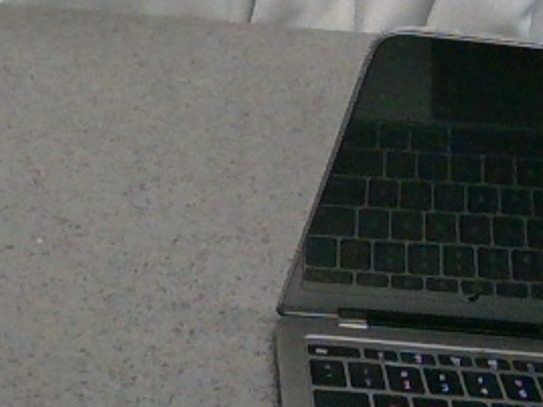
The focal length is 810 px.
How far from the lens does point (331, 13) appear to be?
0.741 m

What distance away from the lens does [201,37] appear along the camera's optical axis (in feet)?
2.294

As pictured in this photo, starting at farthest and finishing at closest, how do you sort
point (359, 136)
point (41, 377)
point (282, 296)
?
point (282, 296) > point (41, 377) > point (359, 136)

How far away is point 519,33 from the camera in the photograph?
75.1cm

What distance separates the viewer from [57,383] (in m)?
0.387

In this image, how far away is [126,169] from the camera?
53.1 centimetres

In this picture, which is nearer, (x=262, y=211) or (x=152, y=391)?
(x=152, y=391)

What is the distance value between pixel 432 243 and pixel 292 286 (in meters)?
0.072

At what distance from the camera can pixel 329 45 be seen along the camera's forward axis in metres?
0.718

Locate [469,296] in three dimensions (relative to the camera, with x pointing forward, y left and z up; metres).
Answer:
(0.426, -0.096, -0.045)

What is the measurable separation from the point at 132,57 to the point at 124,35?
1.52 inches

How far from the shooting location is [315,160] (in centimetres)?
57.3

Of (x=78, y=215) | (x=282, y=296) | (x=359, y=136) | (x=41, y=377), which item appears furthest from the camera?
(x=78, y=215)

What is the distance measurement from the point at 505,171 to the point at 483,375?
0.121 m

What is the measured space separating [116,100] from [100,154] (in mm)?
75

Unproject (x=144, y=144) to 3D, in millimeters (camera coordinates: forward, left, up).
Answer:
(557, 88, 41)

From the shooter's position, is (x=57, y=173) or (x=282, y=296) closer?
(x=282, y=296)

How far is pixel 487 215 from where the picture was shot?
38.1 cm

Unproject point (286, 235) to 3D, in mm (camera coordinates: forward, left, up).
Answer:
(505, -8, -19)

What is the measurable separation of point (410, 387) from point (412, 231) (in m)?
0.082

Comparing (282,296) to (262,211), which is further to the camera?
(262,211)

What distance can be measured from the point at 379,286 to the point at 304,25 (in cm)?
38.3

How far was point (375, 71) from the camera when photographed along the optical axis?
308mm
